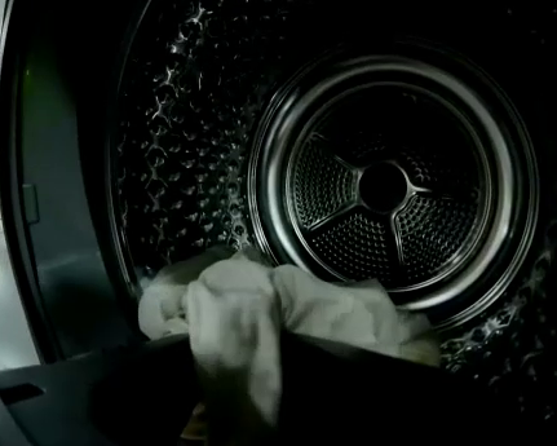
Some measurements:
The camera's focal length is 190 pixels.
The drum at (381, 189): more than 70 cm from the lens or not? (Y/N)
N

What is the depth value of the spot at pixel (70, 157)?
9.9 cm

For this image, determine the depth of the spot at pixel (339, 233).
42.9 cm

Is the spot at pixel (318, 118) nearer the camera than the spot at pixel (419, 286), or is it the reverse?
the spot at pixel (419, 286)

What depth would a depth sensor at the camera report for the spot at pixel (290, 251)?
46.5 cm

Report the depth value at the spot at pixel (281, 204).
47.3 cm

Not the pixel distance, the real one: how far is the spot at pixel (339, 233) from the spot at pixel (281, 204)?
14.9 cm

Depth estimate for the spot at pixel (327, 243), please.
44.6 cm

